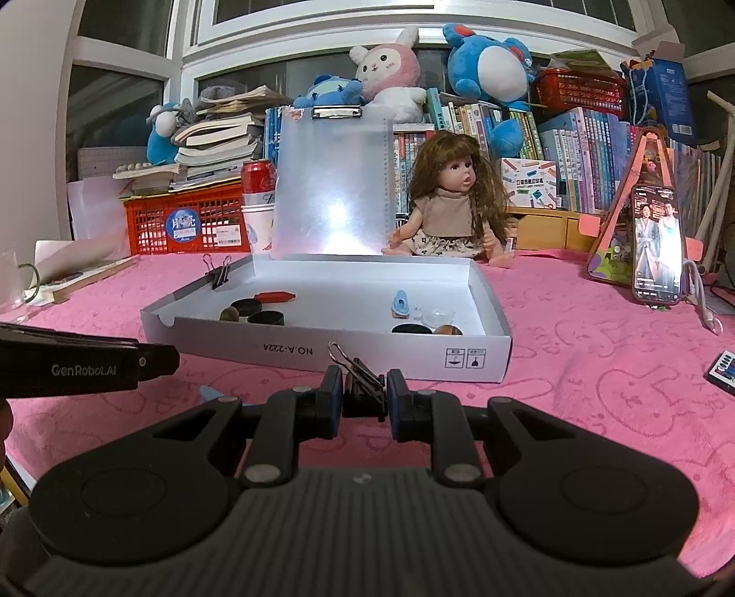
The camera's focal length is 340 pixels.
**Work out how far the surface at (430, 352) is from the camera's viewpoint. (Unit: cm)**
21.7

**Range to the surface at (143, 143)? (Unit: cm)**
74.4

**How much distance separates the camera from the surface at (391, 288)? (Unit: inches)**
16.0

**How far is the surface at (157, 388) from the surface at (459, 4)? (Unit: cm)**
96.3

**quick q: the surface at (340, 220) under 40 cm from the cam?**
No.

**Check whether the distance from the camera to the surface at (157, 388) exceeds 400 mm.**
No.

